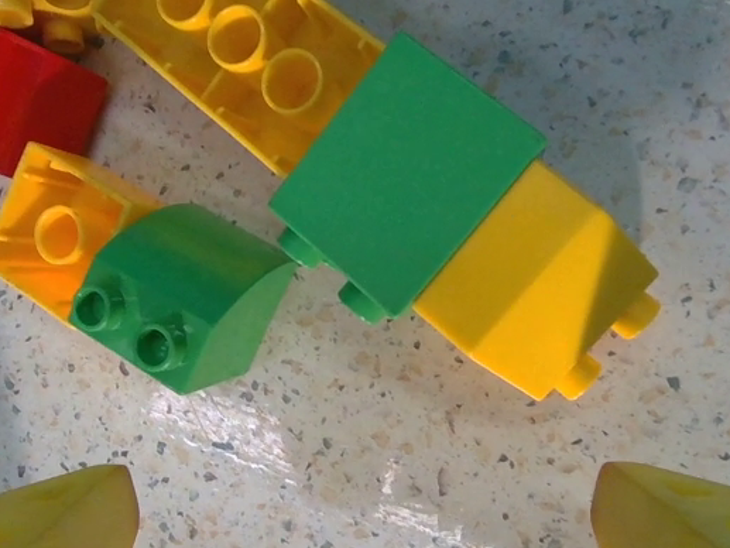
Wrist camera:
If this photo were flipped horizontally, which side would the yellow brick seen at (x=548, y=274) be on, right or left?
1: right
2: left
2

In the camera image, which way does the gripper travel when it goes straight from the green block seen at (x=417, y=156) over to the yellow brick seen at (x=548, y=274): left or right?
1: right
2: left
1

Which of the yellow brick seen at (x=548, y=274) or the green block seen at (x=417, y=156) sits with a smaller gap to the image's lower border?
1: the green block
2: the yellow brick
2

